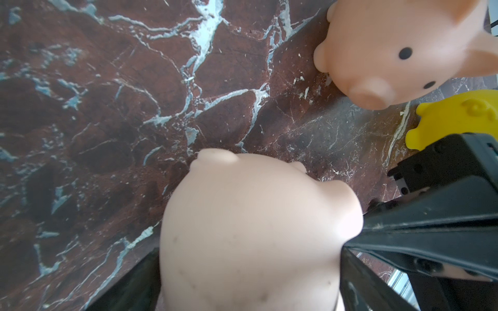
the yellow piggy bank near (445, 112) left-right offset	Right by 10 inches.
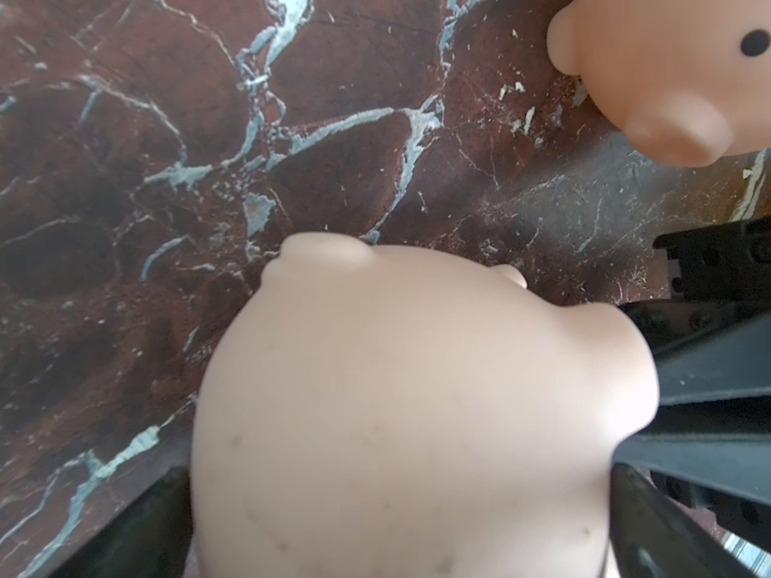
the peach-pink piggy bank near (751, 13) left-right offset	Right by 4 inches.
